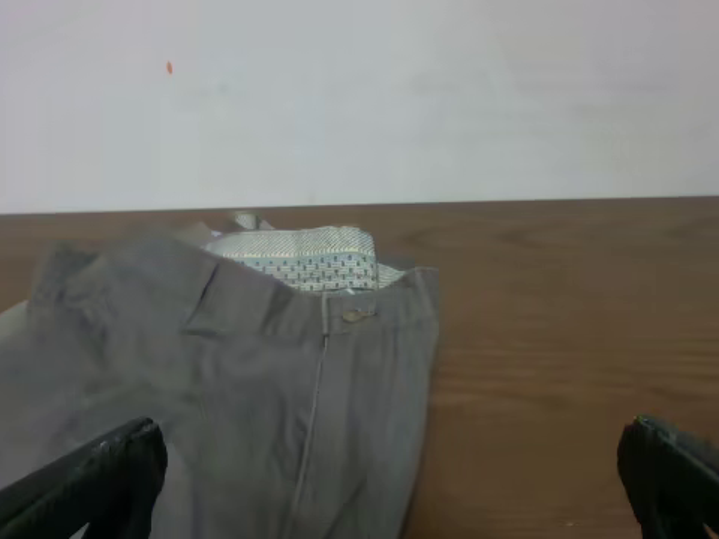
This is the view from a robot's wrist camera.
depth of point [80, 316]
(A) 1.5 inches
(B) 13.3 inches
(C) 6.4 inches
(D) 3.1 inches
(B)
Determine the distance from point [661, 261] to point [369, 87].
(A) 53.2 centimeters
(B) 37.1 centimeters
(B)
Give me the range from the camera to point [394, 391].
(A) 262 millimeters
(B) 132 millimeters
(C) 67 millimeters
(A)
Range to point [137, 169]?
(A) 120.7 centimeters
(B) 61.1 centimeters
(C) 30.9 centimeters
(B)
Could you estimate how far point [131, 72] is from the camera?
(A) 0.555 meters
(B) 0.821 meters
(A)
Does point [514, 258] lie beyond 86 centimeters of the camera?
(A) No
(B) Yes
(A)
